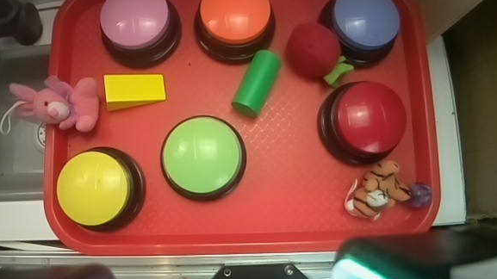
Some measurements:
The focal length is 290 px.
Operator: Can u tell how long the small dark green cylinder is
Robot: Roughly 66 mm
Operator: narrower than 46 mm, the small dark green cylinder?
Robot: Yes
Operator: I'd like the distance from the camera to the green button.
Robot: Roughly 265 mm
Operator: How far back from the lens is the red tray?
Robot: Roughly 297 mm
Operator: Looking at this photo, what's the depth of the small dark green cylinder?
Robot: Roughly 277 mm
